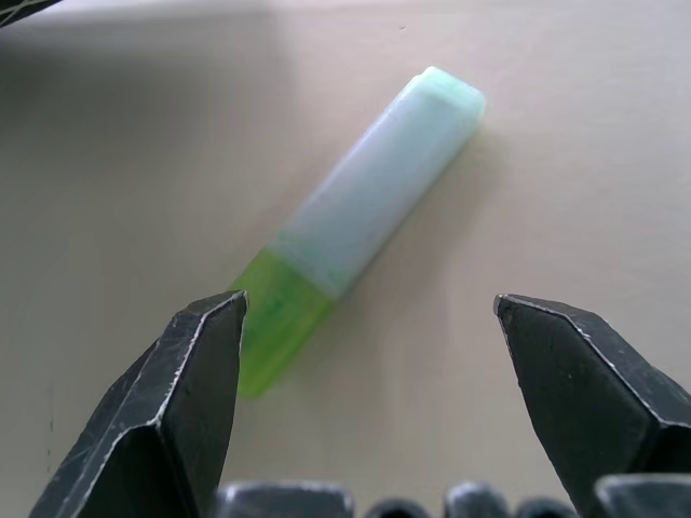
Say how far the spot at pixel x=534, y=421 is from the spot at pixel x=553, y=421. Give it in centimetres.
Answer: Straight line: 0.6 centimetres.
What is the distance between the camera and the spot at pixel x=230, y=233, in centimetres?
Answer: Estimated at 13.4 centimetres.
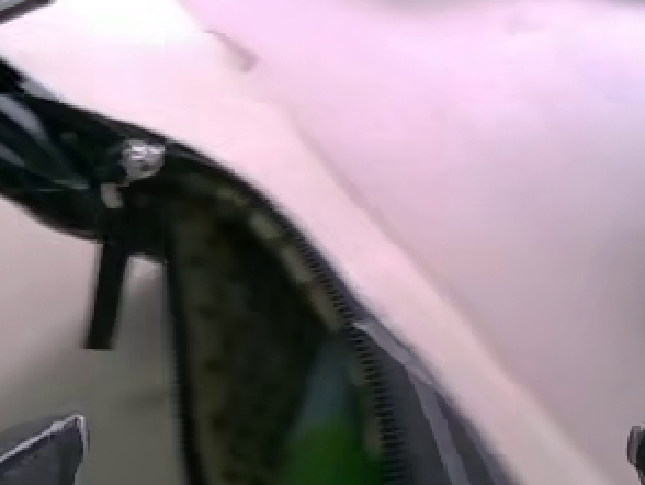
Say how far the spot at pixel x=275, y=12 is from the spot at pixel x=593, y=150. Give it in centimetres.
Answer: Straight line: 17.0 centimetres.
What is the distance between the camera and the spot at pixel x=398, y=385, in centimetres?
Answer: Estimated at 18.7 centimetres.
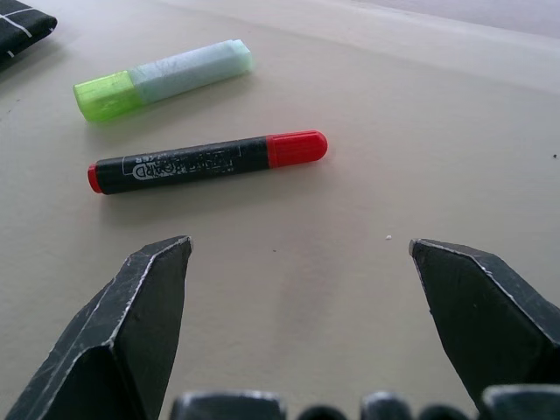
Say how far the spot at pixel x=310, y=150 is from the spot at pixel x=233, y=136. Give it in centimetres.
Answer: Straight line: 4.9 centimetres.
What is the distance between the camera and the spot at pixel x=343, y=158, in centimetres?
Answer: Estimated at 19.1 centimetres.
